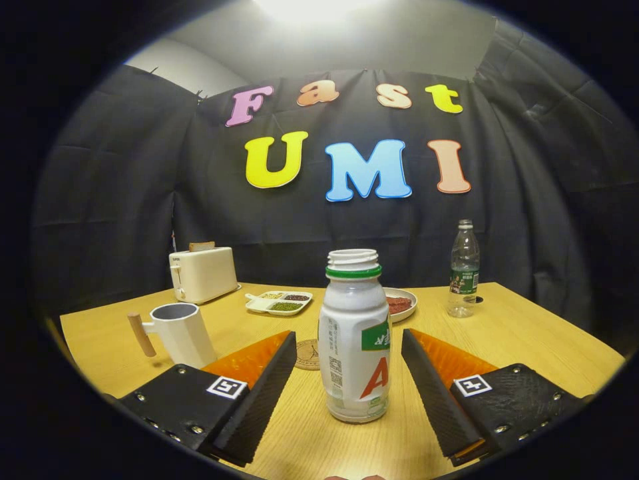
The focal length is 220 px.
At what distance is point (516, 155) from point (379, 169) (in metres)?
0.66

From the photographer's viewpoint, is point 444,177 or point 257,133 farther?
point 257,133

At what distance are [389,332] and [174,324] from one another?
24.7 centimetres

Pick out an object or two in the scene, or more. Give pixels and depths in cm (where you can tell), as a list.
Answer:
- white juice bottle (355,337): 12.1 cm
- clear water bottle (464,270)
- cream toaster (202,274): 56.5 cm
- white faceted cup (182,334): 21.2 cm
- round brown coaster (308,353): 28.9 cm
- wooden table (519,339): 20.2 cm

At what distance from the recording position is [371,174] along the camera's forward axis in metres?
0.84

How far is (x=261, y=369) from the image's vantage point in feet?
0.30

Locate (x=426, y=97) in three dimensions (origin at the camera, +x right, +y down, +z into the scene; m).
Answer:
(0.508, -0.861, 0.785)

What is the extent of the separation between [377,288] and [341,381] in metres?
0.09

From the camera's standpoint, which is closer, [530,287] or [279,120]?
[530,287]

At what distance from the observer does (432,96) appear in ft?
2.55

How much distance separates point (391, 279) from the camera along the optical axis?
80.9 cm

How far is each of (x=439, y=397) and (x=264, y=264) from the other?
0.91 meters

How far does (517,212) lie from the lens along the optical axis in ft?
2.01

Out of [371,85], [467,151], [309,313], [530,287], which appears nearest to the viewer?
[309,313]

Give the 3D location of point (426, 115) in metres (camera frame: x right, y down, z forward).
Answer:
(0.480, -0.694, 0.787)

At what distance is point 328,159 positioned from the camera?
0.88 metres

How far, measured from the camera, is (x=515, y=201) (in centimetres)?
61.9

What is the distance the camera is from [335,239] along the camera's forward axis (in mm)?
860
